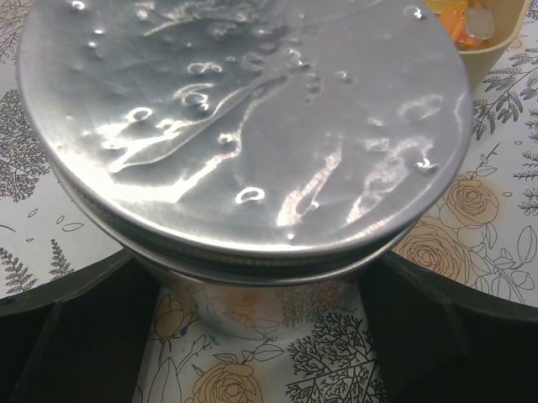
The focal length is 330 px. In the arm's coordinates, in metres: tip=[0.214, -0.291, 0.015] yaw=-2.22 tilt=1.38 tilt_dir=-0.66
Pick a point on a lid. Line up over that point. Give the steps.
Lid: at (245, 126)
Spot straight below the gripper: (259, 244)
Error right in the image ≈ -0.003 m
Error up in the image ≈ -0.011 m (measured parallel to the ground, though from here the point appears above the landing spot)
Image right, in the arm's axes = (cos(yaw), sin(yaw)) = (cos(-2.22), sin(-2.22)) = (-0.605, -0.797)
Image up, in the arm's axes = (-sin(yaw), cos(yaw)) = (0.797, -0.605)
Move = error right × image right + error up × image up = -0.003 × (-0.605, -0.797) + (-0.011) × (0.797, -0.605) = (-0.007, 0.009) m
New position = tip + move = (0.214, -0.291) + (-0.007, 0.009) = (0.207, -0.282) m
Distance to move = √((-0.007)² + 0.009²) = 0.011 m
Lined up before the move (within 0.02 m)? 0.011 < 0.02, so yes
